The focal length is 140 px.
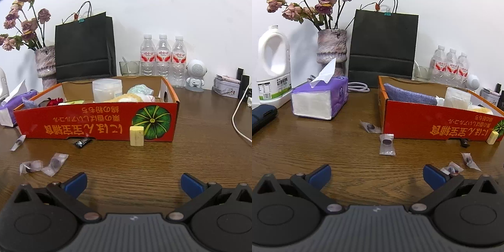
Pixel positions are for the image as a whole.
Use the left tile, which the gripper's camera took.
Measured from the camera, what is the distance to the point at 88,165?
0.645ft

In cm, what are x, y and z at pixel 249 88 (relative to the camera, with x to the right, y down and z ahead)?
(52.5, -17.8, 43.8)

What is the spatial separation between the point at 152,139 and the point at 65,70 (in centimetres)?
51.6

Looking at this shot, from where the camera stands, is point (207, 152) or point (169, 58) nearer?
point (207, 152)

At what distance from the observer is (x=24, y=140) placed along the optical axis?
0.268 meters

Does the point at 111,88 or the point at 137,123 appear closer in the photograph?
the point at 137,123

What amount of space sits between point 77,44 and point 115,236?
0.626 metres

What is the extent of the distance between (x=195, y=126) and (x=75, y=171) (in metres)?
0.244

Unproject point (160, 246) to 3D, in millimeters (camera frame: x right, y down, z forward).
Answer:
(11, 40, 34)

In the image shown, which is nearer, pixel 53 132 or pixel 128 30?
pixel 53 132

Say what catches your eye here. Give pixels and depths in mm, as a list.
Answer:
- sweet wrappers (54, 165): 189 mm
- box (99, 124): 230 mm

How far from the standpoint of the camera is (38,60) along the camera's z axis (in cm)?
54.5

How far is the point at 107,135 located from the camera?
0.787 feet

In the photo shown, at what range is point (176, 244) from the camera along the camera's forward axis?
0.034 meters

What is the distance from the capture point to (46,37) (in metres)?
0.597

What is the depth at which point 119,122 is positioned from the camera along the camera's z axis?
8.82 inches

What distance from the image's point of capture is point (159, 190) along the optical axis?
0.499ft

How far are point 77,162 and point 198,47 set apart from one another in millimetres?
626
